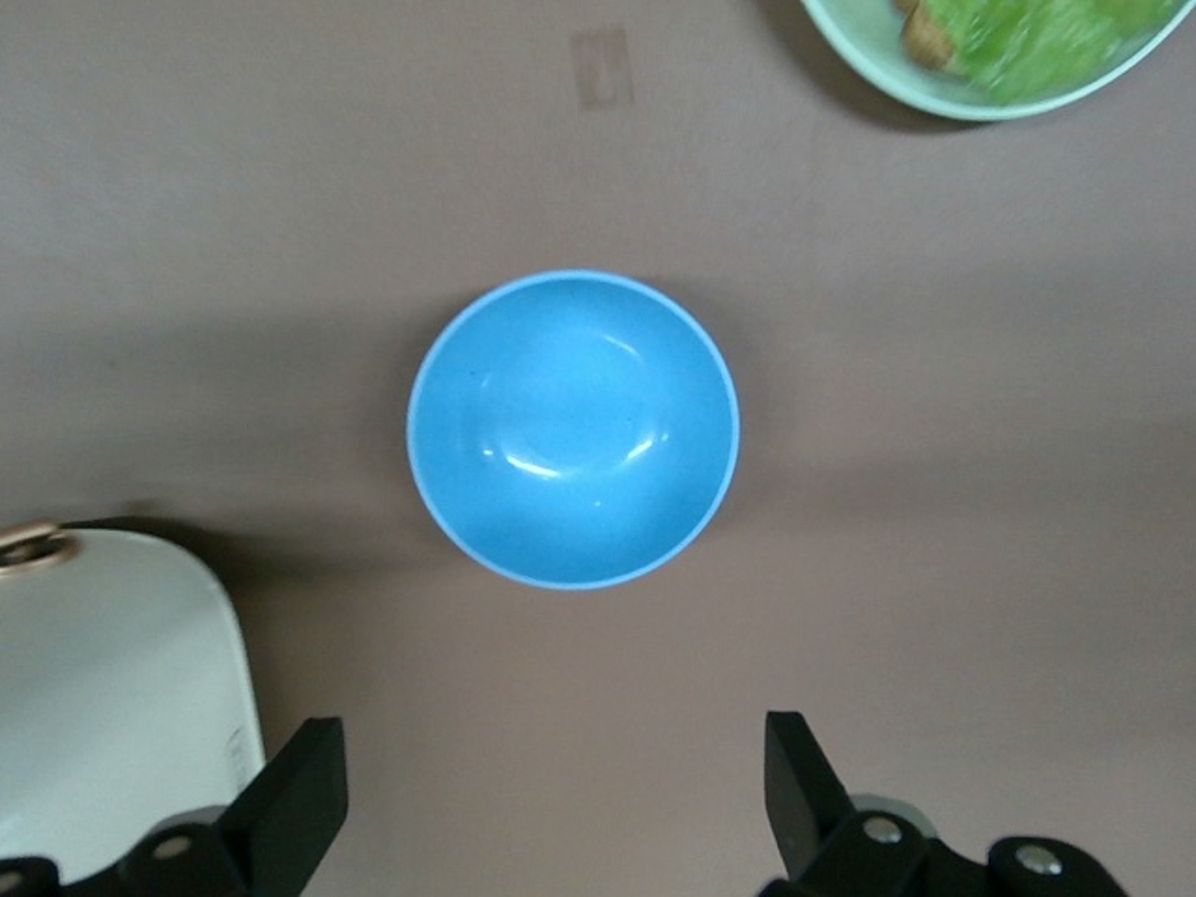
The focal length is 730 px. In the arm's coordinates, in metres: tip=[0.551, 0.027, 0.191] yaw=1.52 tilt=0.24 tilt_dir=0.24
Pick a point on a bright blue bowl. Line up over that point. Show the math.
Bright blue bowl: at (572, 428)
Going straight down, the gripper lands at: (553, 469)
Offset right in the picture ~ 0.009 m
Offset up in the picture ~ 0.018 m
Picture right, in the arm's axes = (cos(yaw), sin(yaw)) = (cos(1.52), sin(1.52)) = (0.051, 0.999)
Picture up, in the arm's axes = (-sin(yaw), cos(yaw)) = (-0.999, 0.051)
Move = offset right * picture right + offset up * picture up = 0.009 * (0.051, 0.999) + 0.018 * (-0.999, 0.051) = (-0.018, 0.010) m
New position = tip + move = (0.551, 0.027) + (-0.018, 0.010) = (0.533, 0.037) m
Distance to move = sqrt((-0.018)**2 + 0.010**2) = 0.021 m
Lined up to begin with (within 0.02 m)? 0.021 >= 0.02, so no
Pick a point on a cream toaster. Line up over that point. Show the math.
Cream toaster: at (113, 694)
Going straight down, the gripper lands at: (553, 469)
Offset right in the picture ~ -0.166 m
Offset up in the picture ~ -0.055 m
Picture right, in the arm's axes = (cos(yaw), sin(yaw)) = (cos(1.52), sin(1.52)) = (0.051, 0.999)
Picture up, in the arm's axes = (-sin(yaw), cos(yaw)) = (-0.999, 0.051)
Move = offset right * picture right + offset up * picture up = -0.166 * (0.051, 0.999) + (-0.055) * (-0.999, 0.051) = (0.046, -0.169) m
New position = tip + move = (0.551, 0.027) + (0.046, -0.169) = (0.597, -0.142) m
Distance to move = sqrt(0.046**2 + (-0.169)**2) = 0.175 m
Lined up to begin with (within 0.02 m)? 0.175 >= 0.02, so no
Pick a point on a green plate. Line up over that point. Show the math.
Green plate: at (879, 66)
Going straight down, the gripper lands at: (553, 469)
Offset right in the picture ~ 0.137 m
Offset up in the picture ~ 0.168 m
Picture right, in the arm's axes = (cos(yaw), sin(yaw)) = (cos(1.52), sin(1.52)) = (0.051, 0.999)
Picture up, in the arm's axes = (-sin(yaw), cos(yaw)) = (-0.999, 0.051)
Move = offset right * picture right + offset up * picture up = 0.137 * (0.051, 0.999) + 0.168 * (-0.999, 0.051) = (-0.161, 0.145) m
New position = tip + move = (0.551, 0.027) + (-0.161, 0.145) = (0.390, 0.172) m
Distance to move = sqrt((-0.161)**2 + 0.145**2) = 0.217 m
Lined up to begin with (within 0.02 m)? 0.217 >= 0.02, so no
